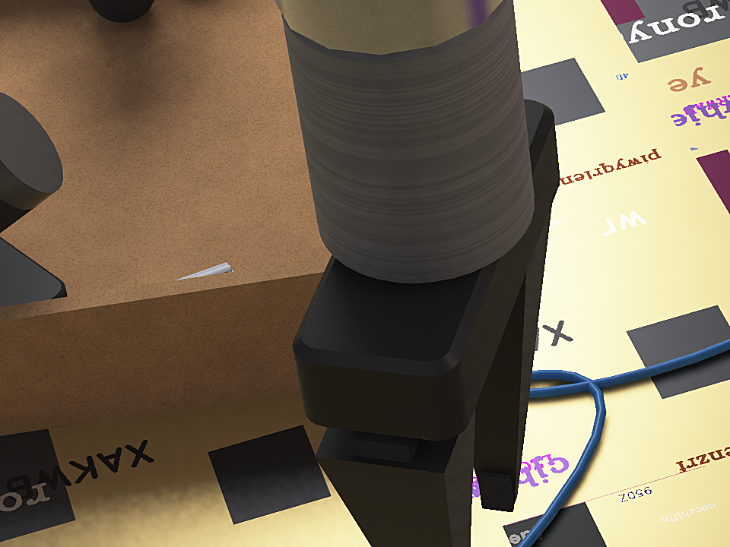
From the camera's viewpoint, the closer of the surface at 642,422 and the surface at 96,63 is the surface at 642,422.
In camera coordinates, the surface at 144,440 has a depth of 143 cm.
The segment joining the surface at 642,422 and the surface at 37,292 has a length of 32 cm.
The estimated depth of the surface at 718,46 from the camera is 160 cm.
The distance of the surface at 96,63 from the surface at 144,440 is about 30 cm.
The surface at 210,352 appears at a camera distance of 142 cm.
Seen from the camera, the surface at 37,292 lies at a depth of 150 cm.
Measured in 3D, the distance from the surface at 718,46 to the surface at 210,352 is 36 cm.
